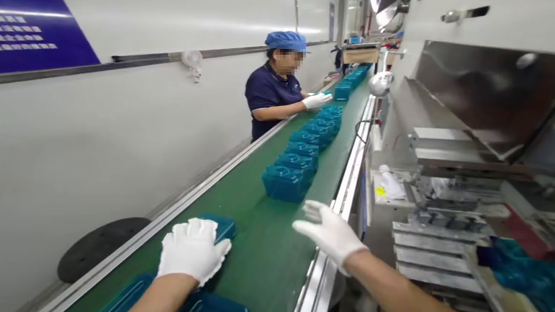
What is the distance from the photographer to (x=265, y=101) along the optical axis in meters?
1.156

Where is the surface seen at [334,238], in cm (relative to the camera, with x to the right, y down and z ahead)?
(8.6, 16.2, 34.5)

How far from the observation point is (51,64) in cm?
96.9

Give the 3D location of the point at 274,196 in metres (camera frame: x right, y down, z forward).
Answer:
(-0.005, 0.142, 0.622)

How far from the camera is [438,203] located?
480mm

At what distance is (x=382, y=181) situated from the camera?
563 millimetres

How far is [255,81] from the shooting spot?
3.744ft

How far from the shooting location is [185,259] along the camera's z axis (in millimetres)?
410

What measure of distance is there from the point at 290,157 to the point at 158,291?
414mm

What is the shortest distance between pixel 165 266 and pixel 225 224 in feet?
0.481

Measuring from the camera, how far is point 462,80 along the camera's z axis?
0.309 m

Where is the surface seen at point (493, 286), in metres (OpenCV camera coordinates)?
(0.292, 0.233, 0.299)

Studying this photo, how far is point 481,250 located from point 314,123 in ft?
2.126

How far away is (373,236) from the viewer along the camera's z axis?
0.595 metres

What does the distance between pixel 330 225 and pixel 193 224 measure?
29.0 cm

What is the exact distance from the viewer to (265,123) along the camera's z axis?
1.377 metres
